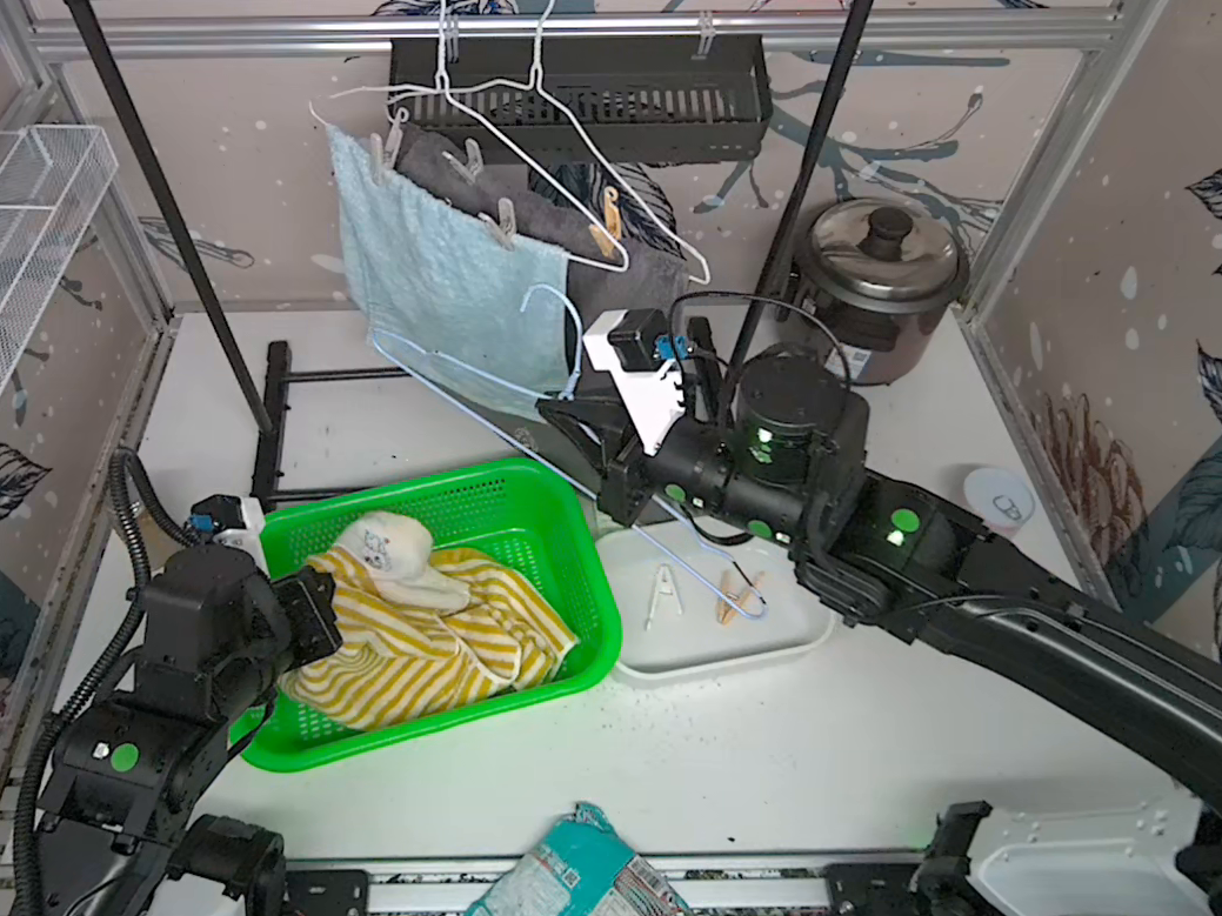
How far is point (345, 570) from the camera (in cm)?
76.6
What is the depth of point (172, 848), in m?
0.504
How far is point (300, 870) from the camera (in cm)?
77.0
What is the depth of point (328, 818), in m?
0.819
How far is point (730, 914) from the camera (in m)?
0.762
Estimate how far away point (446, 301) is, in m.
0.886
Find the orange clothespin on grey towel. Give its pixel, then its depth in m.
(609, 206), 0.744 m
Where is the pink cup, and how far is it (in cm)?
(1005, 500), 95.7 cm
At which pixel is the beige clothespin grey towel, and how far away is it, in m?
(469, 171), 0.818 m
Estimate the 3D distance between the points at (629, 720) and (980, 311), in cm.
82.2
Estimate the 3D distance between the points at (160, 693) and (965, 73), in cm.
104.1
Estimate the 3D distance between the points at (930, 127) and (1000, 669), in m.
0.799
